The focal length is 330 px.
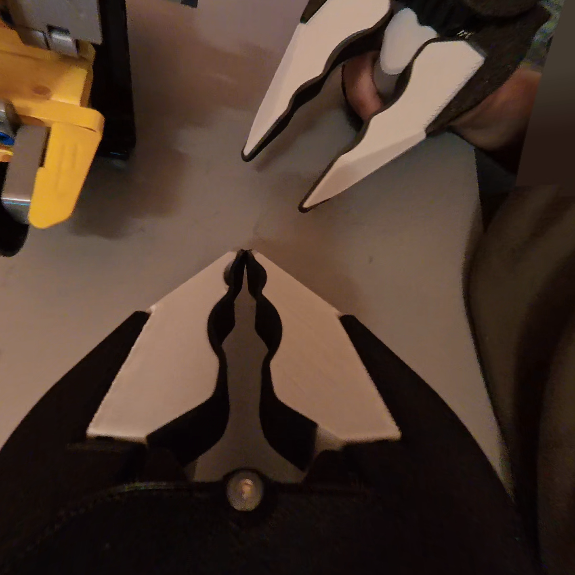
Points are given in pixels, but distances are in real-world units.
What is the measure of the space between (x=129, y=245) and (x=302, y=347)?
0.412 feet

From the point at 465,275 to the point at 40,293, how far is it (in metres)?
0.27

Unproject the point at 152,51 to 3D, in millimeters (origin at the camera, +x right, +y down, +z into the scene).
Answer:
(-95, -166, 218)

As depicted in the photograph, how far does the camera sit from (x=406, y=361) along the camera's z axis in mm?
209

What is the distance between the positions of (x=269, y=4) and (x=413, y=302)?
11.16 inches

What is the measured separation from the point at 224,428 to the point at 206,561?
0.104ft

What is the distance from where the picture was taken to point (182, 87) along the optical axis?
21.6 cm

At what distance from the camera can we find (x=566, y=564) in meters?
0.17

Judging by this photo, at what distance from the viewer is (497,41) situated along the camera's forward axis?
0.513 feet

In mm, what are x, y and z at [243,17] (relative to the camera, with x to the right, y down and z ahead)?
(-38, -224, 265)

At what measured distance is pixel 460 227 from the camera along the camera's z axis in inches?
10.72

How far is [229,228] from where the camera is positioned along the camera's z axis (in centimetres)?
19.3

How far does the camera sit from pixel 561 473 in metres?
0.18

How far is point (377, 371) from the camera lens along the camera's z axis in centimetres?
8.1

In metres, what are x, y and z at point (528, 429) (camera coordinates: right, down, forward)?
(0.136, 0.081, 0.205)

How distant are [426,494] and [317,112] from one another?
26.3cm

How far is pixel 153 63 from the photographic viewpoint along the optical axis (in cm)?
21.4

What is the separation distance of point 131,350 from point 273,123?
126mm
